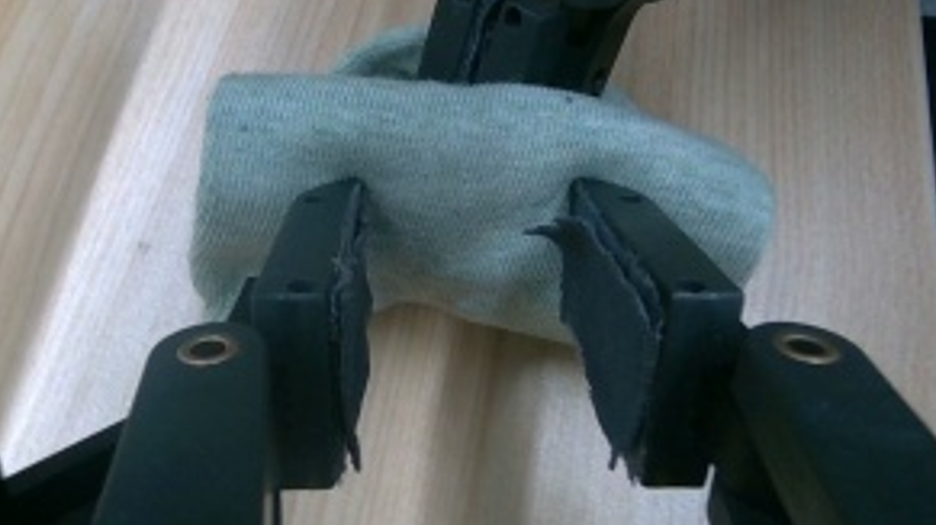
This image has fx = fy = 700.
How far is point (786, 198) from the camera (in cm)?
14.4
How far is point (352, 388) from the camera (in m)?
0.082
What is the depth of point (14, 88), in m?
0.162
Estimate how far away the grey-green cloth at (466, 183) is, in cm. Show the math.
True size ≈ 7.5 cm
Edge pixels: (204, 164), (769, 206)
Apparent size = √((769 - 204)² + (206 - 164)²) = 567 px
Depth = focal length × true size / apparent size = 700 × 7.5 / 567 = 9.3 cm
